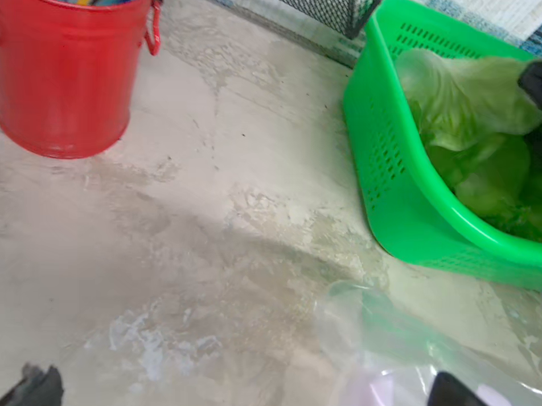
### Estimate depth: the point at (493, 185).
around 32.9 centimeters

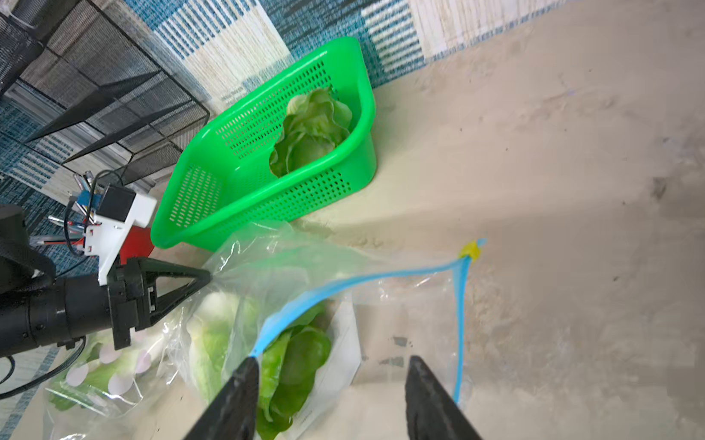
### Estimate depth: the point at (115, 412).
around 32.7 centimeters

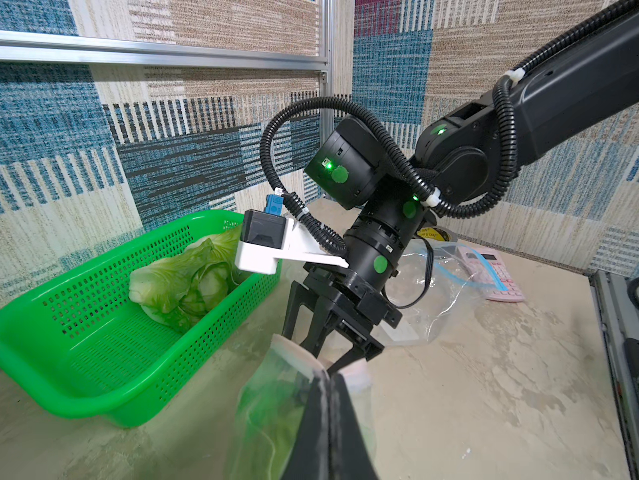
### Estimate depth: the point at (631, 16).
around 16.7 centimeters

